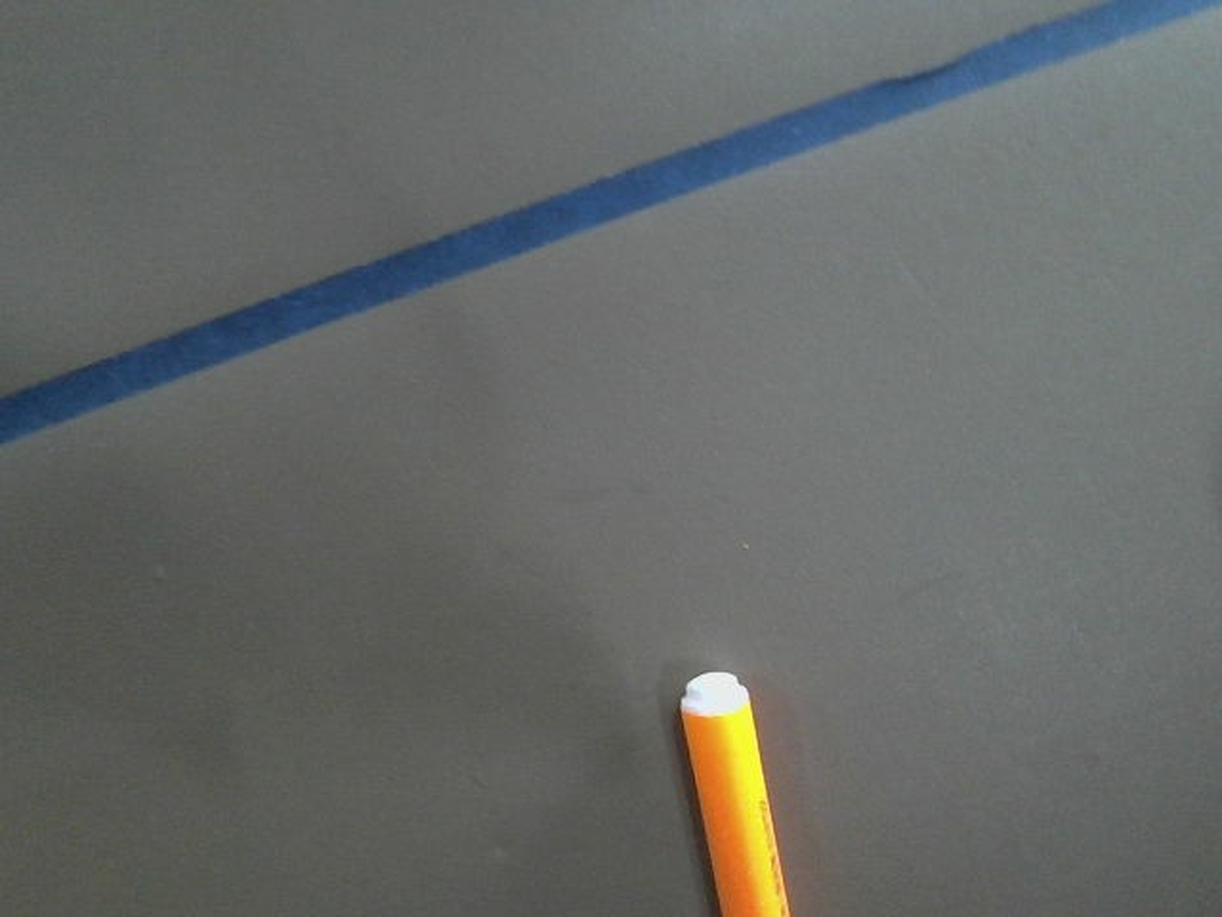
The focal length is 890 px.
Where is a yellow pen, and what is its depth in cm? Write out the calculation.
Pixel: (718, 725)
Edge pixels: (699, 804), (764, 791)
Apparent span = √((764 - 699)² + (804 - 791)²) = 66 px
Real span ≈ 1.5 cm
Distance = focal length × real span / apparent span = 890 × 1.5 / 66 = 20.2 cm
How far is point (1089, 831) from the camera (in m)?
0.220
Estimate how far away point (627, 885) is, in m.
0.213
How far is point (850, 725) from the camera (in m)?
0.215
